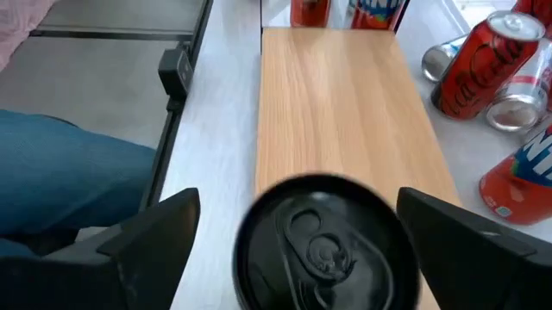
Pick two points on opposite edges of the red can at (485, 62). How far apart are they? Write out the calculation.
Real size: about 6.0 cm
Opposite edges: (464, 44), (505, 79)
Apparent size = sqrt((505 - 464)^2 + (79 - 44)^2) = 54 px
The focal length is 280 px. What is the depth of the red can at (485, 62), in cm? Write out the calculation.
Depth = focal length * real size / apparent size = 280 * 6.0 / 54 = 31.1 cm
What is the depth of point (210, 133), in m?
0.36
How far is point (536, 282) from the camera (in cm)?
5.9
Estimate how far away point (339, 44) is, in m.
0.39
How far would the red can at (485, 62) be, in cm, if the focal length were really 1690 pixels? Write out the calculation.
Depth = focal length * real size / apparent size = 1690 * 6.0 / 54 = 187.8 cm
